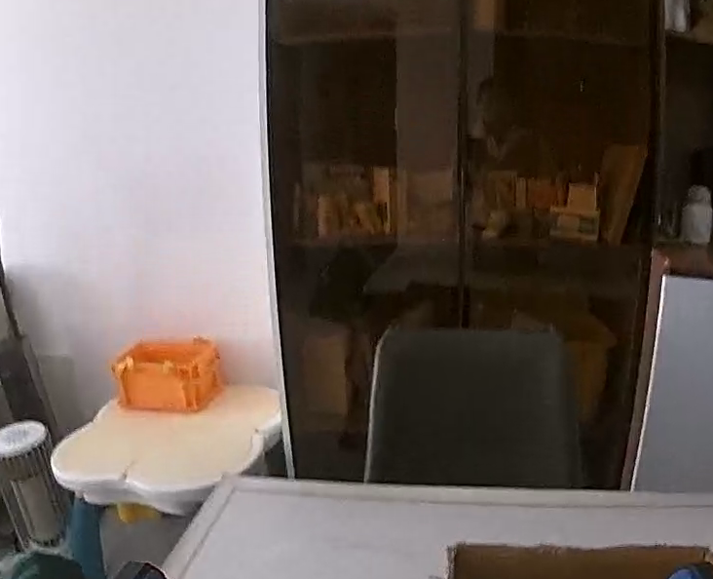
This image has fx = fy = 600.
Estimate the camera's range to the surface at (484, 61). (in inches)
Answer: 46.6
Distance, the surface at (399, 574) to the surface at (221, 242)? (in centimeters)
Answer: 130.1
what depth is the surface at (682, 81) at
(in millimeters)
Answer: 1337
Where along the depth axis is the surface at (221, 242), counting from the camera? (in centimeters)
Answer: 175.3
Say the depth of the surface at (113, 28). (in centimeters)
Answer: 167.8
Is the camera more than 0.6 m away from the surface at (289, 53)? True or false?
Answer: True
